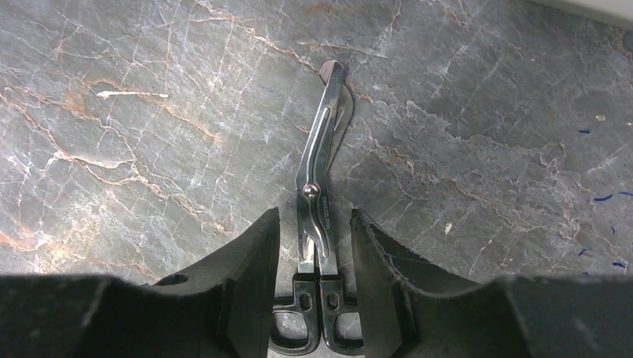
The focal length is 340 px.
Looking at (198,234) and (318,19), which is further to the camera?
(198,234)

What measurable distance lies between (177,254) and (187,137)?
0.202 feet

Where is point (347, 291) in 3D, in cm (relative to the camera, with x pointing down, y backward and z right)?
(5.6, -16.8, 1.5)

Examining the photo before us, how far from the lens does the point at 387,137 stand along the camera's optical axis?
0.146 meters

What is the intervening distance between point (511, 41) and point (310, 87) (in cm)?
8.2

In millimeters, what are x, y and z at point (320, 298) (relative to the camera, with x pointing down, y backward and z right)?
(60, -169, 2)

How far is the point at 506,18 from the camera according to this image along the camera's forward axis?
0.423 feet

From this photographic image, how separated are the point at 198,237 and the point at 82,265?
70mm

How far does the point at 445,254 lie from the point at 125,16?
6.97 inches

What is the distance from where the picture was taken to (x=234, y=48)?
0.467ft

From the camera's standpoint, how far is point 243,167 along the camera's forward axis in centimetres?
15.7

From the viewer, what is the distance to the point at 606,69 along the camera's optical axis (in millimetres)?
130

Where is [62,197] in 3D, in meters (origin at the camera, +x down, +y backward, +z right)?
(0.010, -0.171, -0.129)

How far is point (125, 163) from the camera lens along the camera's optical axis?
0.162 metres

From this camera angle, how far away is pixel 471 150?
0.144m

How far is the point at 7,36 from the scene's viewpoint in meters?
0.151

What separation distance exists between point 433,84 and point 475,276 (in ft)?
0.302

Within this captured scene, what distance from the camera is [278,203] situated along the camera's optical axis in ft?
0.526

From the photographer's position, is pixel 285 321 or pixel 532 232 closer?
pixel 532 232

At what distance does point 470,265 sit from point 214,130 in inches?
5.29

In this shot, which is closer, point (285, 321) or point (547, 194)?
point (547, 194)
